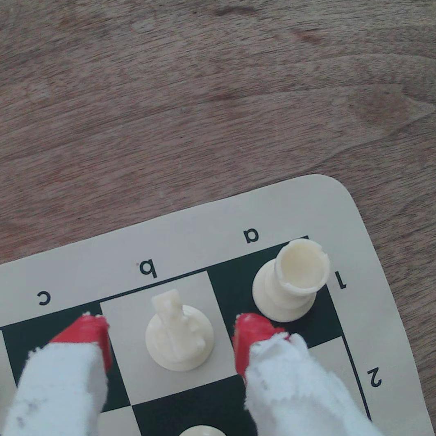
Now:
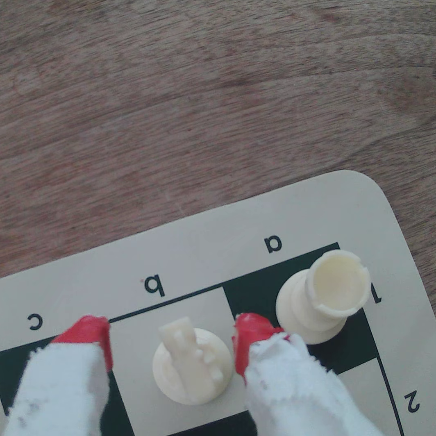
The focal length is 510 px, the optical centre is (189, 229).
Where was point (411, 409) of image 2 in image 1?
[374, 383]
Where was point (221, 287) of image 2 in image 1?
[205, 271]
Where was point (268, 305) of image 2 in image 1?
[246, 287]
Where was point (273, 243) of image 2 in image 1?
[251, 235]
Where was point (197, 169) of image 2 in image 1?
[187, 171]
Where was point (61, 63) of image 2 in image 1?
[70, 75]
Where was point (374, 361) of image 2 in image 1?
[339, 339]
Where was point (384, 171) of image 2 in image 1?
[352, 176]
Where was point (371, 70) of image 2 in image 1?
[344, 86]
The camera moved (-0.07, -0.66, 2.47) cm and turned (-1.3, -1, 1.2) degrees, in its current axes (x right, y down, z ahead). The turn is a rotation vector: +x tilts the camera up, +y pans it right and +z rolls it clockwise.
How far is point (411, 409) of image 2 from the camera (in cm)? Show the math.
Match in image 1: (374, 383)
Lens distortion: too large to triangulate
Depth by eye ≈ 13.1 cm
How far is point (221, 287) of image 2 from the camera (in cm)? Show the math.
Match in image 1: (205, 271)
Lens distortion: small
Corrected for the turn = (205, 271) rotated by (1.3, 1, -1.2) degrees = (215, 259)
Parallax in y = 259 − 287 = -28 px
Pixels from centre = 259 − 229 = 30 px
Depth = (focal length × move down − pixels from centre × move ahead) ÷ parallax = (510 × (-0.66) − 30 × 2.47) ÷ (-28) = (-336.6 − 74.1) ÷ (-28) = -410.7 ÷ (-28) = 14.7 cm
